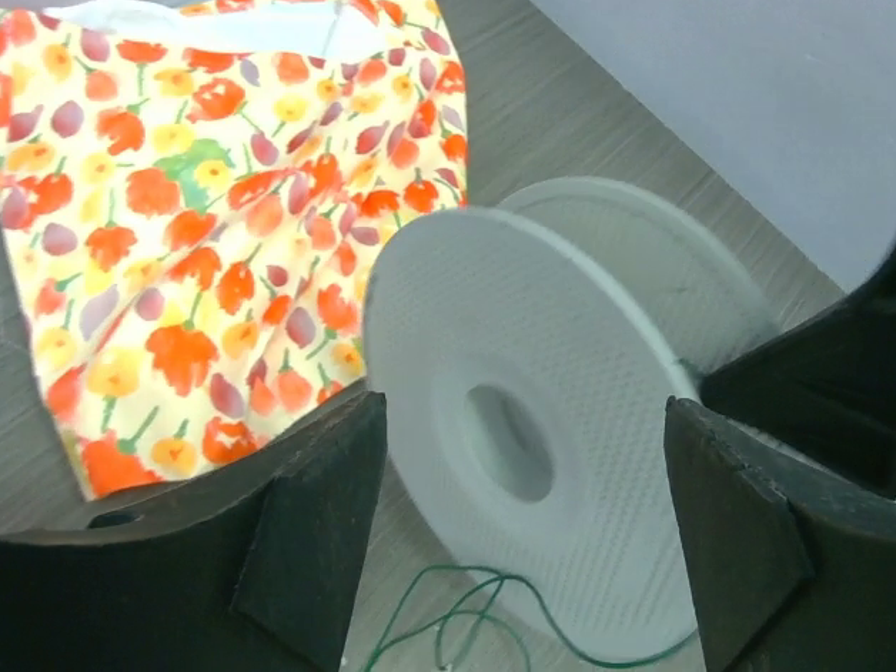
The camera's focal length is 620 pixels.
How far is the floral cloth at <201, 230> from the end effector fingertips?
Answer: 15.0 in
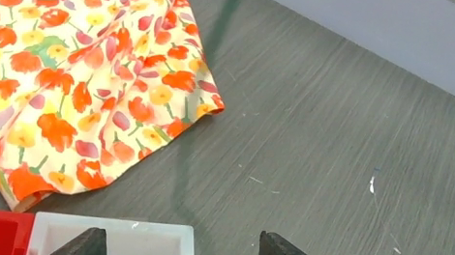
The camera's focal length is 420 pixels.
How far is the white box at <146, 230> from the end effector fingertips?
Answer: 6.9 in
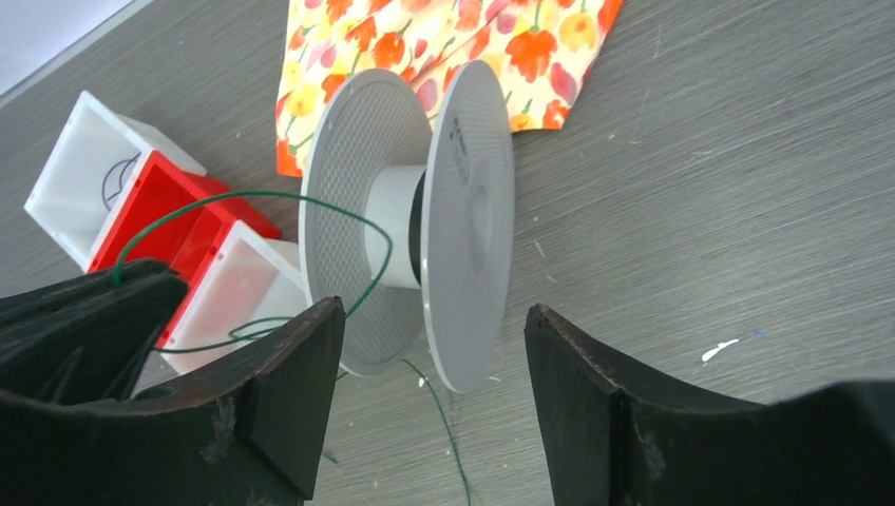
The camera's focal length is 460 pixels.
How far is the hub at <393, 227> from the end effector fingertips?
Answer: 4.6 in
